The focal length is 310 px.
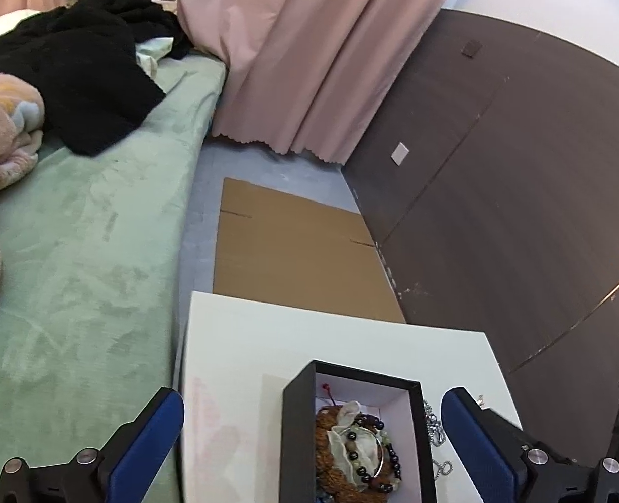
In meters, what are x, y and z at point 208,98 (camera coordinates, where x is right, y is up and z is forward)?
(-0.247, 0.391, 0.680)

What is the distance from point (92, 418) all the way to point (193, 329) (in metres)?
0.113

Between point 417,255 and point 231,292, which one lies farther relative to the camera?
point 417,255

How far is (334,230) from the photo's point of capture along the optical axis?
50.12 inches

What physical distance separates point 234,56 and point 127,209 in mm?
995

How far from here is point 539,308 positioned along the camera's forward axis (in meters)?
0.609

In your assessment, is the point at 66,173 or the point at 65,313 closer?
the point at 65,313

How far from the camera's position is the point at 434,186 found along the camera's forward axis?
1.061 metres

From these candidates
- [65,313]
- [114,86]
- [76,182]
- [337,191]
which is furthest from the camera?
[337,191]

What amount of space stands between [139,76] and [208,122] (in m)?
0.228

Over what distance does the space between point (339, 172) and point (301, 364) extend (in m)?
1.587

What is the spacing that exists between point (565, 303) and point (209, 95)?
100.8 centimetres

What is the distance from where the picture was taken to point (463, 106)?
3.199 ft

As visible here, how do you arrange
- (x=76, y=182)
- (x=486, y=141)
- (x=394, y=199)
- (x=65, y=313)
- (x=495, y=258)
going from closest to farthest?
(x=65, y=313) → (x=76, y=182) → (x=495, y=258) → (x=486, y=141) → (x=394, y=199)

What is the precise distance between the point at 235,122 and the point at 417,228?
3.000 ft

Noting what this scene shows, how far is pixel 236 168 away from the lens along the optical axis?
1316mm

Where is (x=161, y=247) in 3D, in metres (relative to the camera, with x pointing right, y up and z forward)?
(-0.152, 0.008, 0.294)

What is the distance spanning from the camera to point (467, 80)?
3.161 ft

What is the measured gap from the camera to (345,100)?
138.4cm

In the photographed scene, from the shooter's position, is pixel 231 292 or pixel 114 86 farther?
pixel 231 292

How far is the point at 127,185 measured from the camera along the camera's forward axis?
1.097 ft

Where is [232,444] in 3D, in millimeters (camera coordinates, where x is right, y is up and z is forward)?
(-56, -135, 183)

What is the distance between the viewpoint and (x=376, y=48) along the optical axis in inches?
47.45
